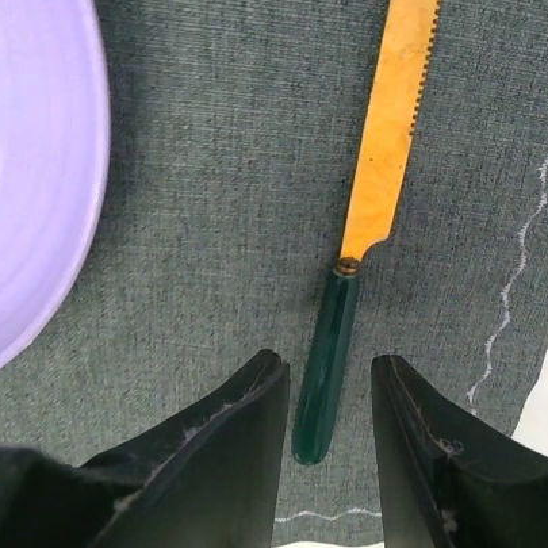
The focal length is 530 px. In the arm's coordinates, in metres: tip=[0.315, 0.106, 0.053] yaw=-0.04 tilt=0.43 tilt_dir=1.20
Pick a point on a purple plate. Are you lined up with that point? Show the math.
Purple plate: at (8, 98)
Going straight down, the gripper lands at: (314, 305)
Offset right in the picture ≈ -0.080 m
Offset up in the picture ≈ 0.068 m
Picture right, in the arm's axes = (cos(yaw), sin(yaw)) = (cos(-0.04), sin(-0.04)) = (0.999, -0.040)
Picture up, in the arm's axes = (-sin(yaw), cos(yaw)) = (0.040, 0.999)
Move = offset right · picture right + offset up · picture up = -0.080 · (0.999, -0.040) + 0.068 · (0.040, 0.999) = (-0.077, 0.071) m
New position = tip + move = (0.315, 0.106) + (-0.077, 0.071) = (0.238, 0.177) m
Distance to move = √((-0.077)² + 0.071²) = 0.105 m
Lined up (within 0.02 m)? 0.105 ≥ 0.02, so no
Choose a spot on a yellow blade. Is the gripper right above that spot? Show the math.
Yellow blade: at (414, 4)
Going straight down, the gripper lands at: (314, 305)
Offset right in the picture ≈ 0.028 m
Offset up in the picture ≈ 0.091 m
Picture right, in the arm's axes = (cos(yaw), sin(yaw)) = (cos(-0.04), sin(-0.04)) = (0.999, -0.040)
Picture up, in the arm's axes = (-sin(yaw), cos(yaw)) = (0.040, 0.999)
Move = offset right · picture right + offset up · picture up = 0.028 · (0.999, -0.040) + 0.091 · (0.040, 0.999) = (0.032, 0.090) m
New position = tip + move = (0.315, 0.106) + (0.032, 0.090) = (0.347, 0.196) m
Distance to move = √(0.032² + 0.090²) = 0.096 m
Lined up (within 0.02 m)? 0.096 ≥ 0.02, so no
